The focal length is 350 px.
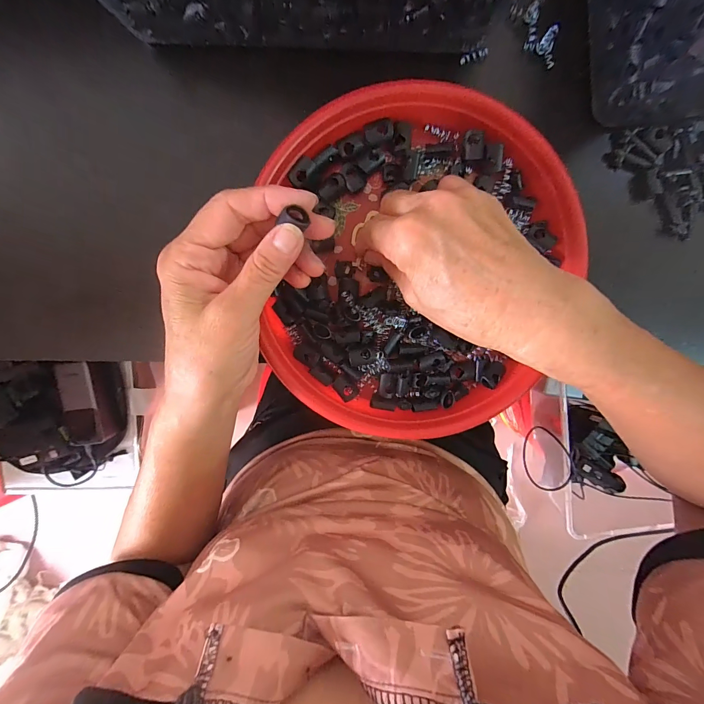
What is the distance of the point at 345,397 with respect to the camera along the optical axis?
0.27 m

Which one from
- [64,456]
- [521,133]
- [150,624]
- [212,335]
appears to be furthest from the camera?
[64,456]

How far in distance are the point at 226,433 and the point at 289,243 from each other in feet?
0.48

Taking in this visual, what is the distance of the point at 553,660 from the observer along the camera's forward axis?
0.599 feet

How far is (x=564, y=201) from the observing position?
24.3 centimetres

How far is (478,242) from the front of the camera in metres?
0.17

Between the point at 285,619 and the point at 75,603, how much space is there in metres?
0.15

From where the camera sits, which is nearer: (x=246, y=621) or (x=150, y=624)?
(x=246, y=621)

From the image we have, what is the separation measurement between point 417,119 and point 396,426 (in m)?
0.22

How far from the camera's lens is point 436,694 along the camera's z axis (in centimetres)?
15.0

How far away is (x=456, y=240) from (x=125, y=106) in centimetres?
28.6

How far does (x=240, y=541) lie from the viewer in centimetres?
24.8

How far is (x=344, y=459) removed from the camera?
0.31 m

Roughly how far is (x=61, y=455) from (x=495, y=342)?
0.67 m

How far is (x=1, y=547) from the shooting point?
3.623 feet

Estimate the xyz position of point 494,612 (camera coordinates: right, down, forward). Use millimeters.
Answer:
(83, 152, 203)

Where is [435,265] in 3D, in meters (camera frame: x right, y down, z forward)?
(0.043, -0.044, 0.178)

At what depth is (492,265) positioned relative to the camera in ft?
0.57

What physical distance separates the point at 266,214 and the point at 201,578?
0.23 m

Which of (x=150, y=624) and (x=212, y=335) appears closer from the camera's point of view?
(x=212, y=335)

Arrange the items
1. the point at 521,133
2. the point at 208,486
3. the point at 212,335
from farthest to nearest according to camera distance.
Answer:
the point at 208,486
the point at 521,133
the point at 212,335

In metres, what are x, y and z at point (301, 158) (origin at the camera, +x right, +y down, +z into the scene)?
(-0.035, -0.133, 0.239)

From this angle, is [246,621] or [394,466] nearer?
[246,621]
